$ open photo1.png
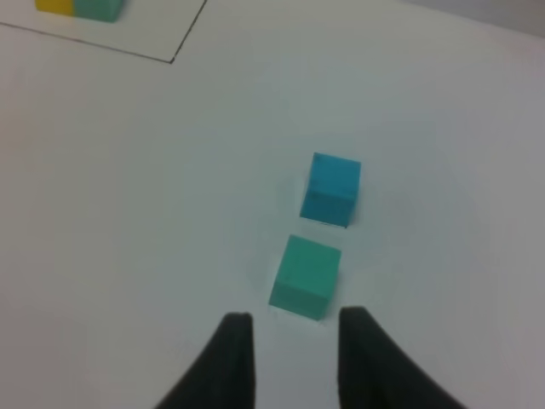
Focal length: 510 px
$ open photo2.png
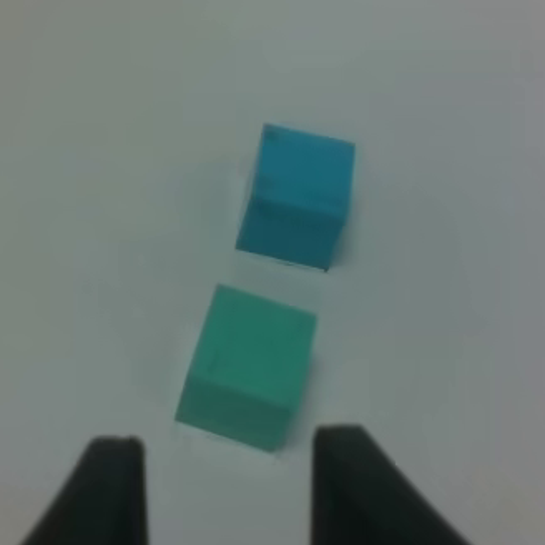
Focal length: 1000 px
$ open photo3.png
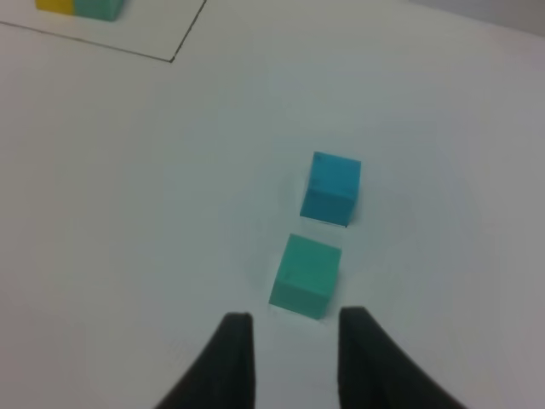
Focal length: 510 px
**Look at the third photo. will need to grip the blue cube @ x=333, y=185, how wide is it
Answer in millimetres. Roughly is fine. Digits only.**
40

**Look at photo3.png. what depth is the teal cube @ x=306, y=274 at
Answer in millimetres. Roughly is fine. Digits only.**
358

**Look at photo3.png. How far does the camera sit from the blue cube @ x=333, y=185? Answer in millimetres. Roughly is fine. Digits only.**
407

